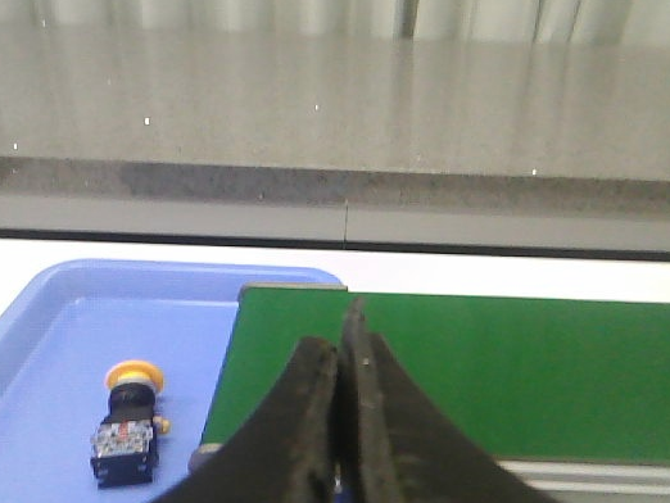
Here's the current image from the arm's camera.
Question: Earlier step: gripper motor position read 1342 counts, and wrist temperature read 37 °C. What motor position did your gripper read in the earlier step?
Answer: My gripper motor position read 1342 counts.

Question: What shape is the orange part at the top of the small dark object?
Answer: Round, like a disc

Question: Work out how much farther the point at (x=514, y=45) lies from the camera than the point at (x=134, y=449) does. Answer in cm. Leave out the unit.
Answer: 70.6

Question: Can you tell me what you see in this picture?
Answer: A blue tray holding a small dark object with an orange top sits on a white surface beside a large green panel, with a blurry dark gripper in the foreground and a speckled grey surface behind.

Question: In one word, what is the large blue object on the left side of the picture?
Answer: Tray

